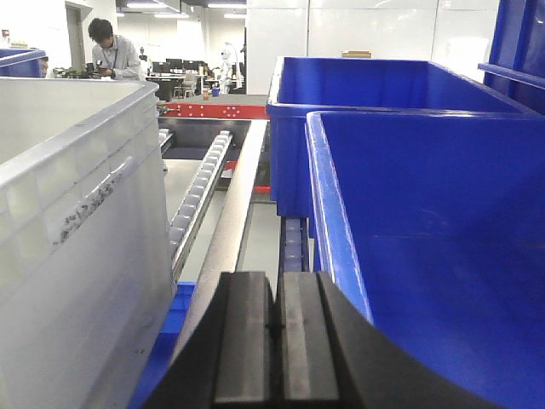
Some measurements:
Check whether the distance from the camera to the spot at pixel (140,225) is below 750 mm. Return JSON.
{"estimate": true}
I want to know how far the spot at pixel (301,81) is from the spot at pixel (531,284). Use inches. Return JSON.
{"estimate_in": 25.1}
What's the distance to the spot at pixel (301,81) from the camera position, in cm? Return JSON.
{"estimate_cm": 96.4}
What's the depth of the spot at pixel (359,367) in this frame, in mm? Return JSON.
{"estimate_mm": 73}
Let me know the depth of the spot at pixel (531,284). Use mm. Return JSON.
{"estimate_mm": 492}
